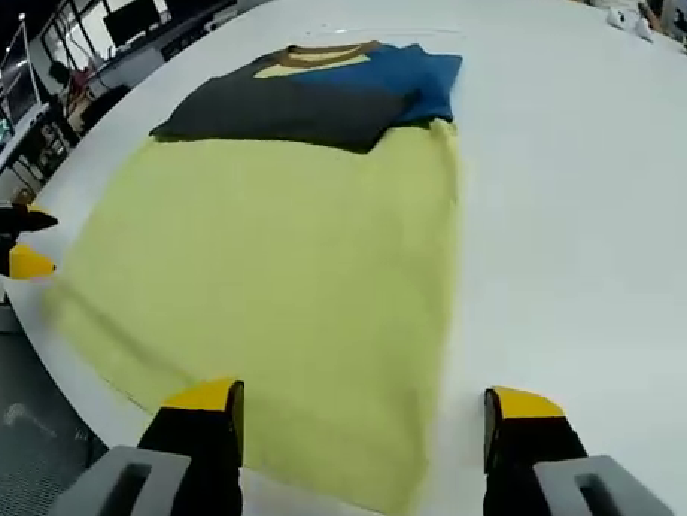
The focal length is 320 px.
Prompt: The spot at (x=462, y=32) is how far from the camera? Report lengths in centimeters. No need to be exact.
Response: about 34 centimetres

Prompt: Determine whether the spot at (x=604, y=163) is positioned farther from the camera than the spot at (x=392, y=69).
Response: no

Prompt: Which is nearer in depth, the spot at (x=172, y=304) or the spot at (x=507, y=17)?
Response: the spot at (x=172, y=304)

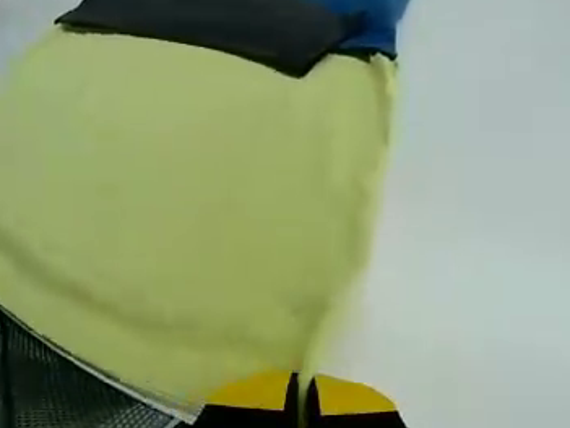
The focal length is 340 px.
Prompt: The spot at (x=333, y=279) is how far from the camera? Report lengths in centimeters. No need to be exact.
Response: about 15 centimetres

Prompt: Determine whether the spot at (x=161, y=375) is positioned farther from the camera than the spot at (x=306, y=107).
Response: no

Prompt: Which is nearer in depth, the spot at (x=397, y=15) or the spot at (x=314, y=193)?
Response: the spot at (x=314, y=193)

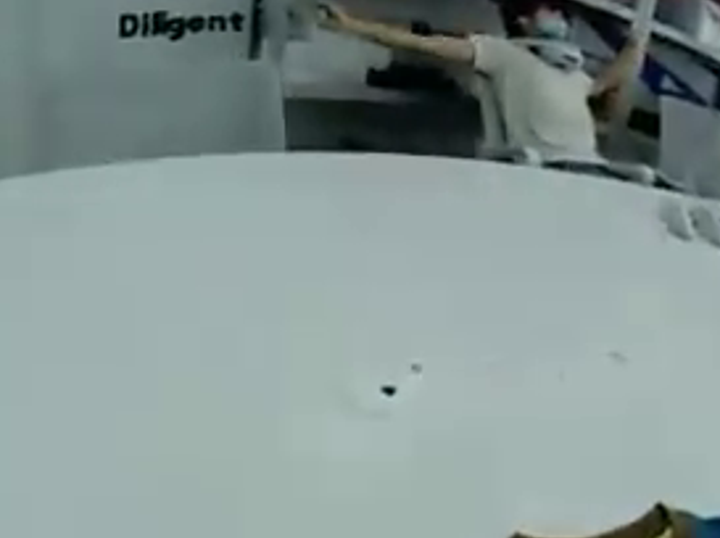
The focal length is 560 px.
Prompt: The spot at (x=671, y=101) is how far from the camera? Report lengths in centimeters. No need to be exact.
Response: about 208 centimetres

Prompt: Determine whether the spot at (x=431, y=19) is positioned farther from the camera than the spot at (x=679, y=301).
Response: yes

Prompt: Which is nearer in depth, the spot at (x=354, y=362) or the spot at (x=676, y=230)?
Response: the spot at (x=354, y=362)

